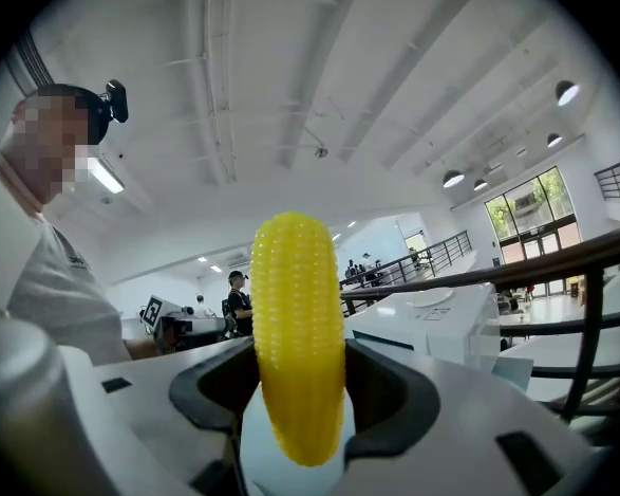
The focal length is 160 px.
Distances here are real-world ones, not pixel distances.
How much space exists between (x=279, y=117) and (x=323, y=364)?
3.001m

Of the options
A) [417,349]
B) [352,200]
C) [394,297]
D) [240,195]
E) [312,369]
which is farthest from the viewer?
[352,200]

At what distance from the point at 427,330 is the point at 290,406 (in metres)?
0.347

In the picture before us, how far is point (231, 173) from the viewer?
8.401ft

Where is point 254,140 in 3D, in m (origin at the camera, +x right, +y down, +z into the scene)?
(-0.924, -1.828, 2.349)

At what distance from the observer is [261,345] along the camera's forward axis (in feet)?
0.234

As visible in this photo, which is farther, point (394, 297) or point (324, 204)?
point (324, 204)

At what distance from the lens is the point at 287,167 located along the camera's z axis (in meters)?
3.244

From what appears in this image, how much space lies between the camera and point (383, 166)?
4.240 metres

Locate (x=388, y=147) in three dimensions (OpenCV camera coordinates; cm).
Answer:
(201.4, -260.7, 357.8)

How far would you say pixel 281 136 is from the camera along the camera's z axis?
2.520 m

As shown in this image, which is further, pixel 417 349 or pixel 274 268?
pixel 417 349

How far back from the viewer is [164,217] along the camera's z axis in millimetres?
2358

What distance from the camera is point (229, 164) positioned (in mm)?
2337

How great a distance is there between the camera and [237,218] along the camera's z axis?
2774 millimetres

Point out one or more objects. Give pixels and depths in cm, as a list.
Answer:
- yellow corn cob (297, 331): 6.7 cm

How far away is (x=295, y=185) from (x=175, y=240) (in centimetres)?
255.9

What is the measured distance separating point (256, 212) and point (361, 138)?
2.689m
